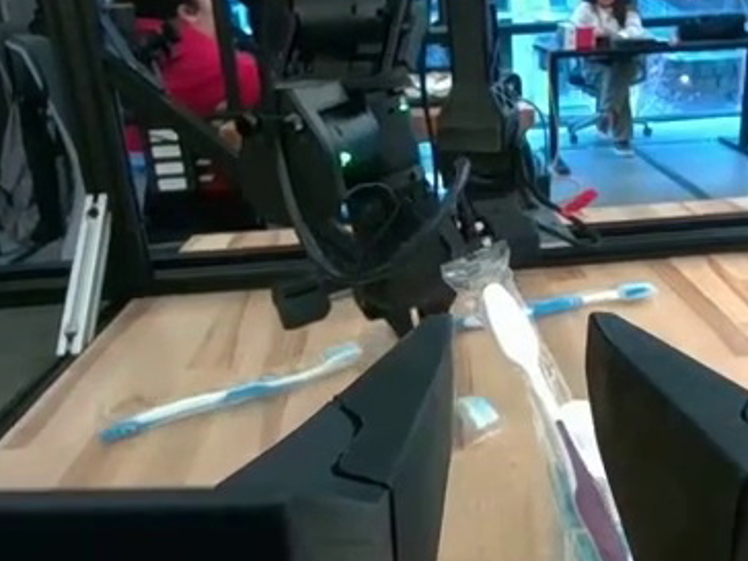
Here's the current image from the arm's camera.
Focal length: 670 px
> How far left or right of the fingertips is the toothbrush at (x=342, y=356)? I need it in centimetres.
11.0 centimetres to the left.
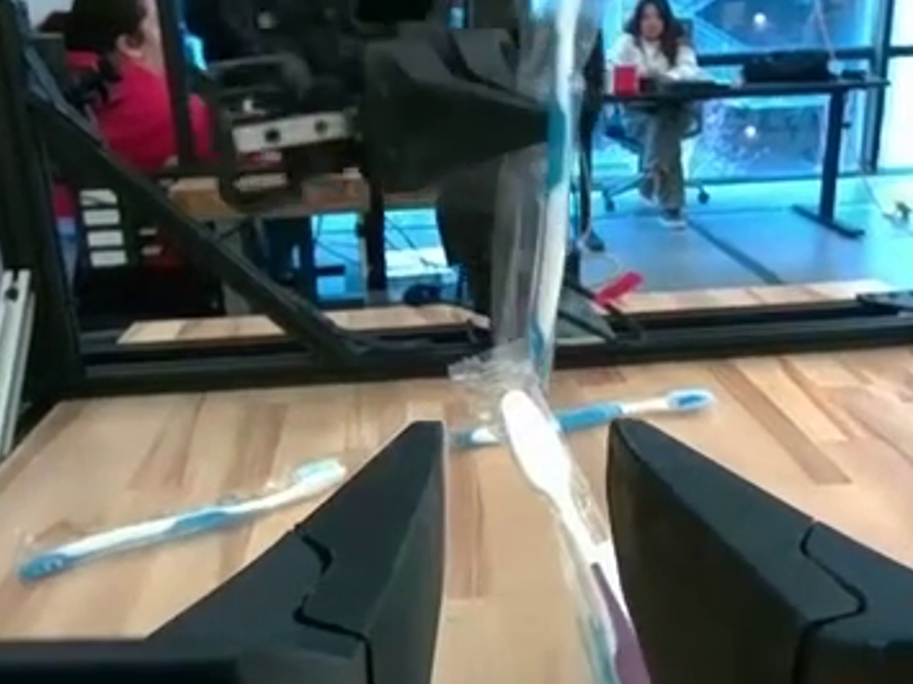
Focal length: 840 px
> How far left or right of the fingertips is the toothbrush at (x=81, y=551)? I need it in centimetres.
21.8 centimetres to the left.
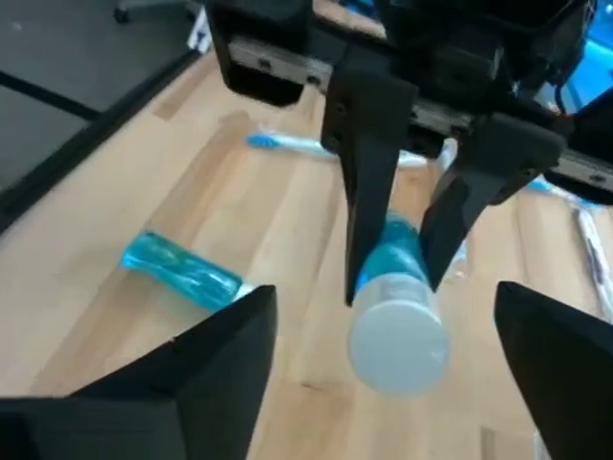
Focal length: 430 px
> How far left or right of the fingertips is the smooth teal tube at (x=206, y=283)? I need it in centimetres.
9.9 centimetres to the left.
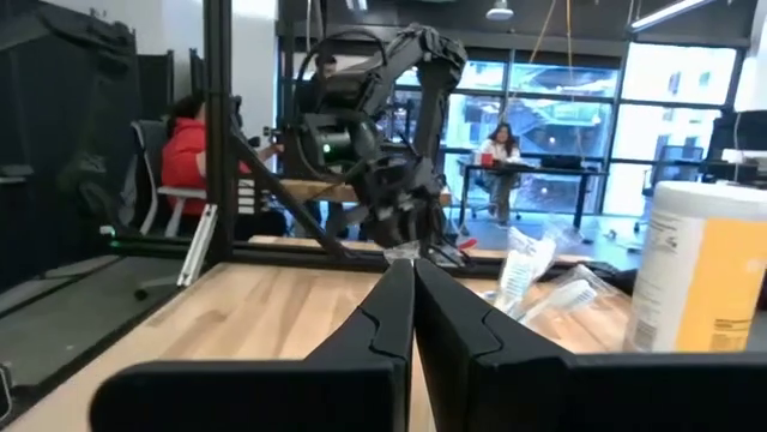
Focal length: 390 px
> How far left or right of the fingertips is the white toothbrush at (x=573, y=295)? I need it in centimetres.
12.4 centimetres to the right.
